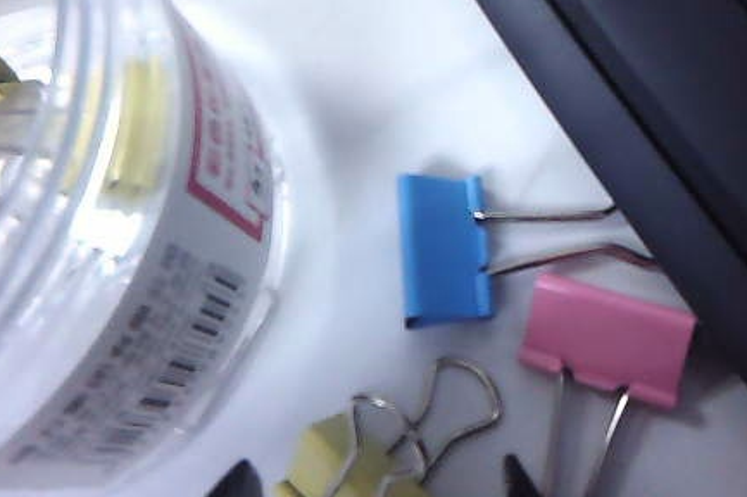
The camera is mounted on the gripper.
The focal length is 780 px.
To drag the pink clip at column 620, row 342 away from the blue clip at column 444, row 239, should I pull it leftward in the picture?
=> No
An arm moving in from the image's right side grabs the first object it reaches horizontally. Which is it, the pink clip at column 620, row 342 or the blue clip at column 444, row 239?
=> The pink clip
